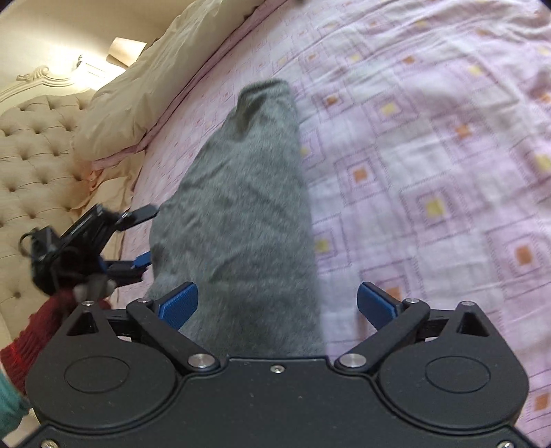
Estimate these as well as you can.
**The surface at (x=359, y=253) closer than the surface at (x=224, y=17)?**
yes

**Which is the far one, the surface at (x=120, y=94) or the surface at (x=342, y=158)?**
the surface at (x=120, y=94)

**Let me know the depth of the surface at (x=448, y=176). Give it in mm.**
roughly 129 mm

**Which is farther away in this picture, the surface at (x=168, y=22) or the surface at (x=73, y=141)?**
the surface at (x=168, y=22)

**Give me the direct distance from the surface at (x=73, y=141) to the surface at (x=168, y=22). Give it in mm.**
roughly 1480 mm

